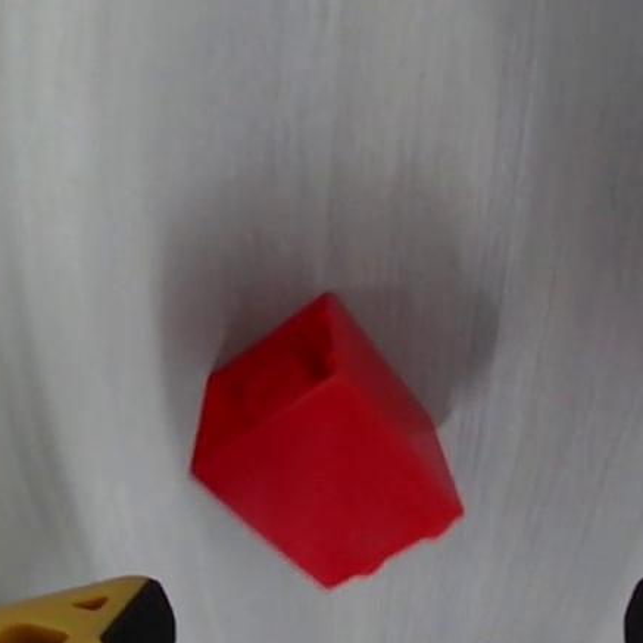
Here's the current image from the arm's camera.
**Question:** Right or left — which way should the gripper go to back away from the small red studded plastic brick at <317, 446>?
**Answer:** right

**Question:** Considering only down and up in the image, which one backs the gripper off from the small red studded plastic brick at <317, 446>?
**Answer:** down

